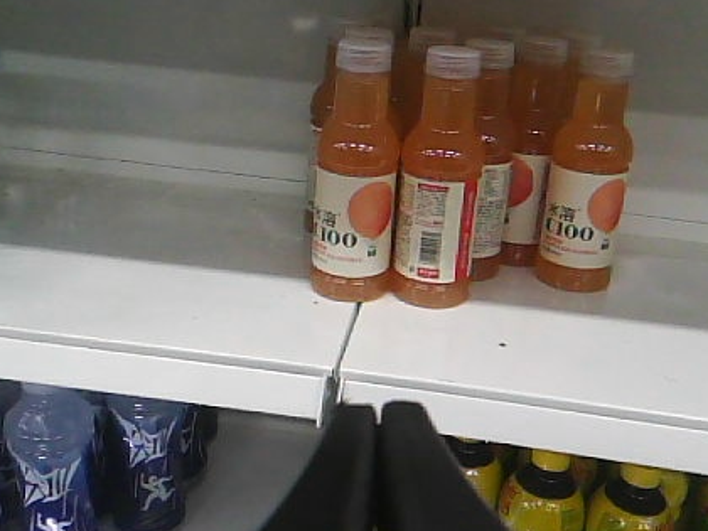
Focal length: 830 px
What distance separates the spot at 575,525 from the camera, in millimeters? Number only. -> 663
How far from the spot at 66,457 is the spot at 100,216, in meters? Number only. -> 0.219
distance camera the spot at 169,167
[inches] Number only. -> 34.9
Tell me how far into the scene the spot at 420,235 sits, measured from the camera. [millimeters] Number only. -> 632
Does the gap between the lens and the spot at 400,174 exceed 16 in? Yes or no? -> yes
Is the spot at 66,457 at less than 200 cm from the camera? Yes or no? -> yes
